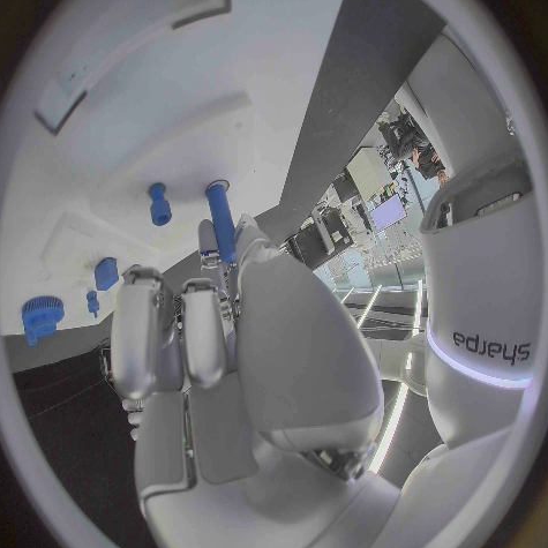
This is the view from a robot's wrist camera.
Q: How far from point (155, 249) is point (303, 237), in m?
A: 1.277 m.
Q: Find the distance between point (337, 244) and the camera. Measure in m.
A: 1.286 m.
Q: How far is point (186, 245) from where the picture was taken, in m?
A: 0.179 m.
Q: Camera-to-point (166, 141) range, in m?
A: 0.061 m.
Q: How far into the scene is point (286, 241), counting from the camera, in m?
A: 0.561 m.
